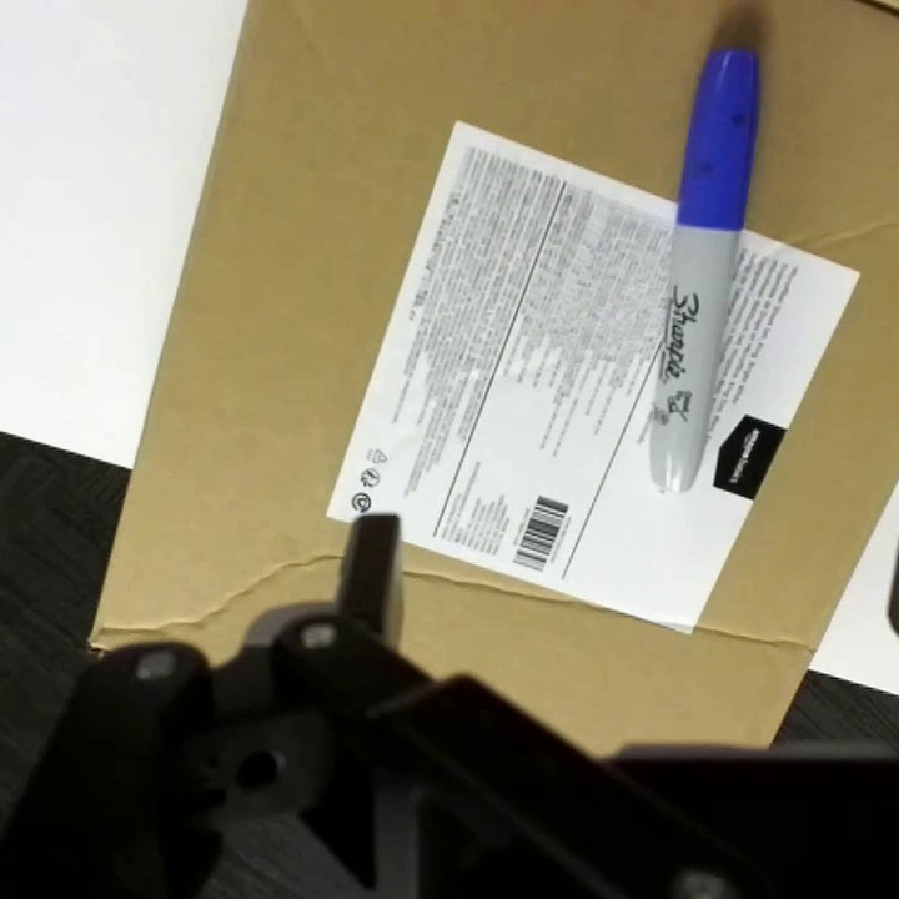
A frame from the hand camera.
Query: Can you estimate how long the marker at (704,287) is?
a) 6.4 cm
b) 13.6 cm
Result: b) 13.6 cm
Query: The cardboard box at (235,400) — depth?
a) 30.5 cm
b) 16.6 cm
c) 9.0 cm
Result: a) 30.5 cm
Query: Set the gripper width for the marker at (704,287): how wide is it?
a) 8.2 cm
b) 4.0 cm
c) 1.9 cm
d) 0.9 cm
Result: c) 1.9 cm
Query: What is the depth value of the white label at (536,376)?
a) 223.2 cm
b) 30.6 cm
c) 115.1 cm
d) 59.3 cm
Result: b) 30.6 cm
